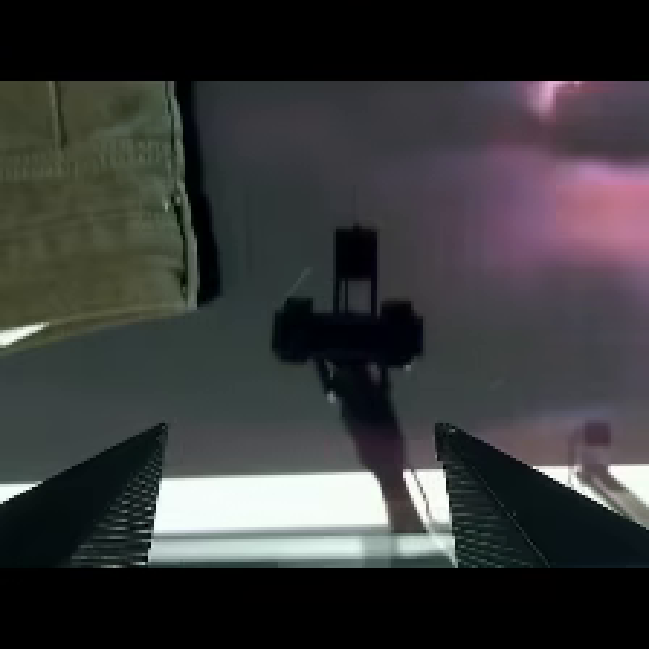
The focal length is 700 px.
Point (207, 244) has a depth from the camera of 35 cm.
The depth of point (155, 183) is 31 cm.
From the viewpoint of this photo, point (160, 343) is 36 cm away.
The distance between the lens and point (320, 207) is 34 cm.
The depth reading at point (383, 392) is 35 cm.
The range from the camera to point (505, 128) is 33 cm.
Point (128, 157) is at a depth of 31 cm.
